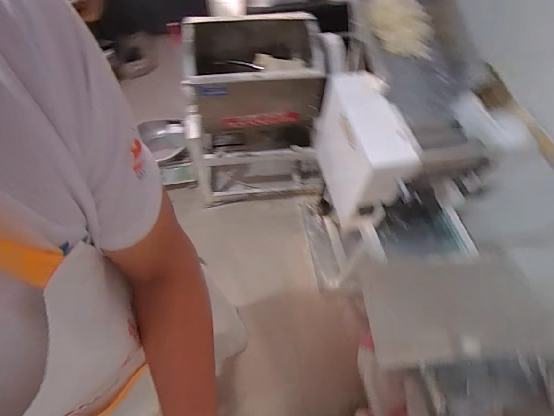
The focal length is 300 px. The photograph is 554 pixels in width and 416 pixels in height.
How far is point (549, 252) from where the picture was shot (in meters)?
0.830

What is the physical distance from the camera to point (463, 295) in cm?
98.0

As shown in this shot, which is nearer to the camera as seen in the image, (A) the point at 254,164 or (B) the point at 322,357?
(B) the point at 322,357

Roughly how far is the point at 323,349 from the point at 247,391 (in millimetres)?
420

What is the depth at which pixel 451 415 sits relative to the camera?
77.1cm

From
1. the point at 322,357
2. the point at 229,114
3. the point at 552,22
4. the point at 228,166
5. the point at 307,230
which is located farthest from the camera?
the point at 228,166

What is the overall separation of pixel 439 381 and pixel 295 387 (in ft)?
2.483

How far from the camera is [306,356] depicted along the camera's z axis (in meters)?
1.492

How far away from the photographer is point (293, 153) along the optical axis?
152.7cm

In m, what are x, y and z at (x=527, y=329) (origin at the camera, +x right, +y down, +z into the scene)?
(0.690, 0.334, 0.824)

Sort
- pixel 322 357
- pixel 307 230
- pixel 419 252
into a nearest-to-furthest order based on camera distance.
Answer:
1. pixel 419 252
2. pixel 322 357
3. pixel 307 230

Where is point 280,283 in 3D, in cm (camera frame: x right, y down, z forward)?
(2.0, 42.2, 168.4)

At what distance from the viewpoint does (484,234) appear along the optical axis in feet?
3.392

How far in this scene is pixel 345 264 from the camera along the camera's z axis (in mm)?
1546

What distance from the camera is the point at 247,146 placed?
2.082 m

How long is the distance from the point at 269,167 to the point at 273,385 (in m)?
1.232

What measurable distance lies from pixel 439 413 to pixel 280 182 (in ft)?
4.316

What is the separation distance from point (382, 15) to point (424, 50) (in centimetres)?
18.3

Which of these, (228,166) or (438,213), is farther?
(228,166)

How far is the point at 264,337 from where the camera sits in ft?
5.229

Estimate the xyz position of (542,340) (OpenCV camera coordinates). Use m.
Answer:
(0.699, 0.349, 0.786)

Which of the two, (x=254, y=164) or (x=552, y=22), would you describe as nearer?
(x=552, y=22)

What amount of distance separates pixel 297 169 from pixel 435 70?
102.1cm
